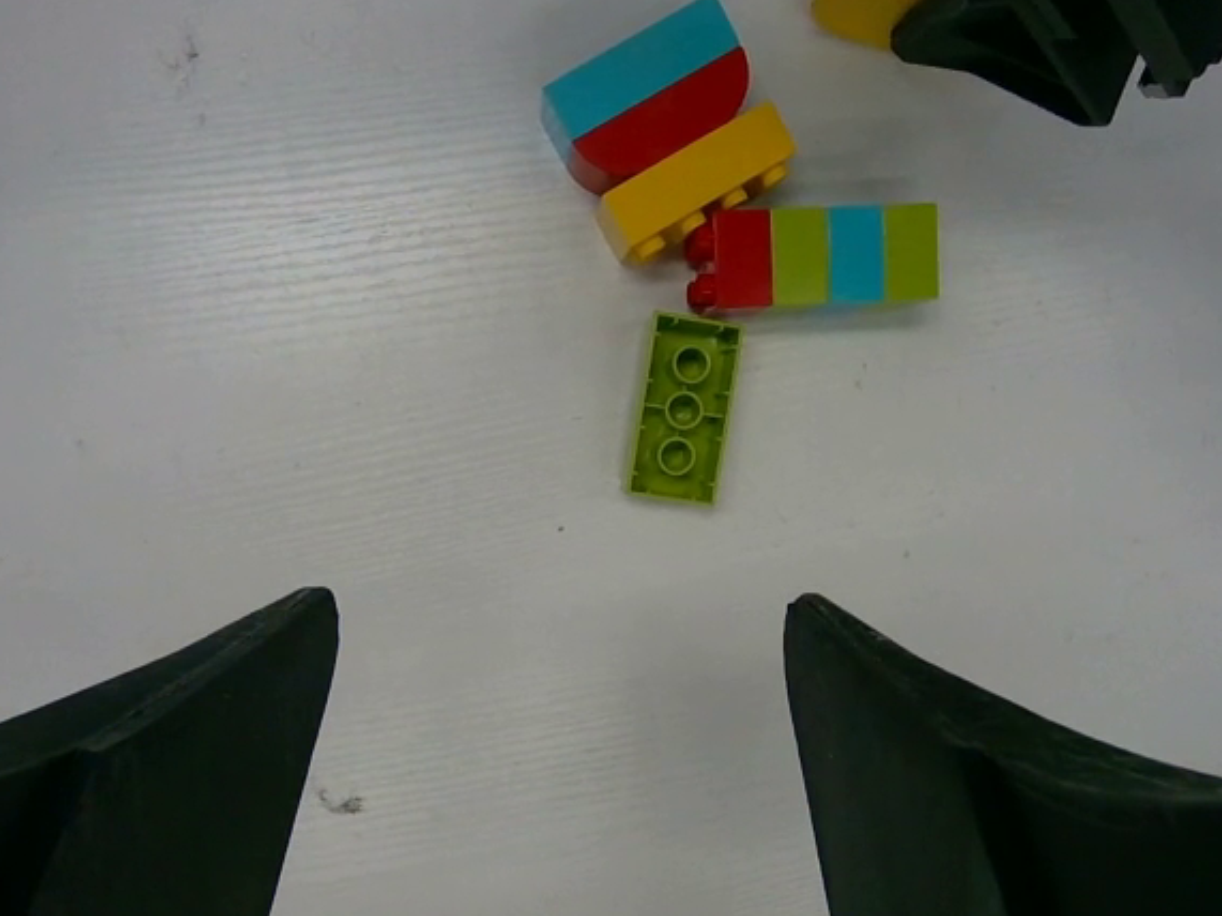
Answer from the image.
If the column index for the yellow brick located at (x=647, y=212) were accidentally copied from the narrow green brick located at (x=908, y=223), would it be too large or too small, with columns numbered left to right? too large
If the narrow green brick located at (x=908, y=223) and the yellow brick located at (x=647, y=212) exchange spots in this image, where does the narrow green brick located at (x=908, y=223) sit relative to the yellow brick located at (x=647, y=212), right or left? left
